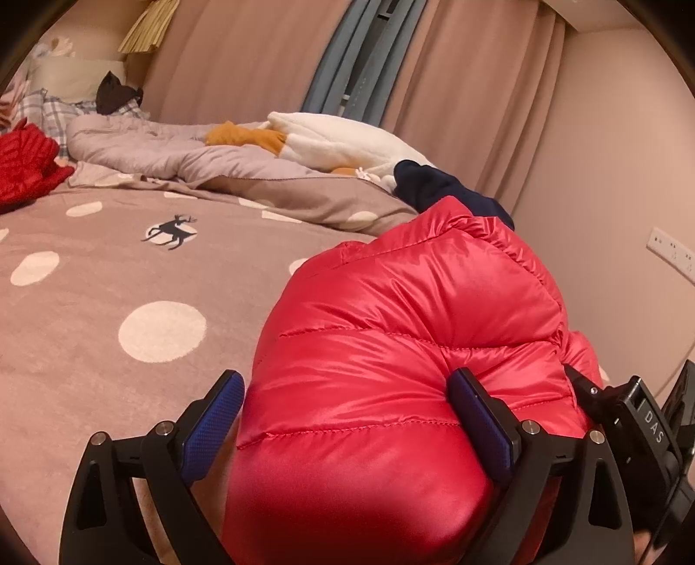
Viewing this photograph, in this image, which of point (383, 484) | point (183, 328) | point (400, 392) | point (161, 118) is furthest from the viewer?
point (161, 118)

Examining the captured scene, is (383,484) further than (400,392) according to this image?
No

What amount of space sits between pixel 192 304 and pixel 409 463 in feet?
0.627

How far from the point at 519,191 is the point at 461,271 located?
5.094ft

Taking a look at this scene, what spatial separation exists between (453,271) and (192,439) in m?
0.124

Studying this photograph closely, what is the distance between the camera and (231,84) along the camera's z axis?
920 millimetres

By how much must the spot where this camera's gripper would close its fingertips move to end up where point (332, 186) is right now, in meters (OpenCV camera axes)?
(-0.027, -0.247, 0.345)

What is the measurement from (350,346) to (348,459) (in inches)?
1.77

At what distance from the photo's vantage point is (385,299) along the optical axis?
0.118 m

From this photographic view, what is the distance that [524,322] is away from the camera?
115mm

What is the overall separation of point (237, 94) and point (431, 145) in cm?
100.2

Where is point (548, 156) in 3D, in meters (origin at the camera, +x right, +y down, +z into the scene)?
(1.110, -0.784, 1.007)

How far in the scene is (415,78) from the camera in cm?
93.1

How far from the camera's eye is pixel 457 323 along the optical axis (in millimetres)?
116

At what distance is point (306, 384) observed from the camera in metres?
0.092

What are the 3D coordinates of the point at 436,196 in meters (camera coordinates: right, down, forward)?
(0.199, -0.228, 0.547)

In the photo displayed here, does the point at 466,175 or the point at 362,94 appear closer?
the point at 362,94

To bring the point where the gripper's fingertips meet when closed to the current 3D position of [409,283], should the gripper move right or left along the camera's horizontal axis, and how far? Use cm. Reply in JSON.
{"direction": "right", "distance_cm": 2.9}

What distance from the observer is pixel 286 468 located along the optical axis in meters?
0.069

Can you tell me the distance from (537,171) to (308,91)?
1.285 meters

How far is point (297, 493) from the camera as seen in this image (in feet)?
0.207

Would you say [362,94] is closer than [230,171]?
No

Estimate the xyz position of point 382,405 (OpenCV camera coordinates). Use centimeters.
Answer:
(1.2, 3.6, 8.6)

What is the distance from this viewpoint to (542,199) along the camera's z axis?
1063 mm

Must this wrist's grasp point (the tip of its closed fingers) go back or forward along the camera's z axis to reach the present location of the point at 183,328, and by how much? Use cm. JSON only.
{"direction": "forward", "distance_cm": 3.5}

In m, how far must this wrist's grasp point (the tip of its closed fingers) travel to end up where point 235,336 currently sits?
0.094

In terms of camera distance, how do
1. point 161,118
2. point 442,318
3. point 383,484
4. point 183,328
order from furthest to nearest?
point 161,118 > point 183,328 > point 442,318 > point 383,484
